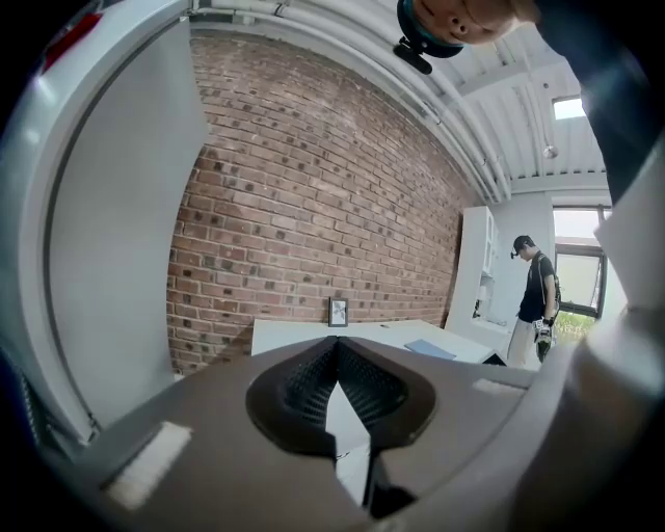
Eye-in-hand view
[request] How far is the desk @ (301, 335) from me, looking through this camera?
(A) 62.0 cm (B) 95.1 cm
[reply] A
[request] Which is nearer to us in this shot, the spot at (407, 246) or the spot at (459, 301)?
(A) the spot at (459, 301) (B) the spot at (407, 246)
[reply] B
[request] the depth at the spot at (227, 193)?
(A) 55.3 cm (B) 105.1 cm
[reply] A
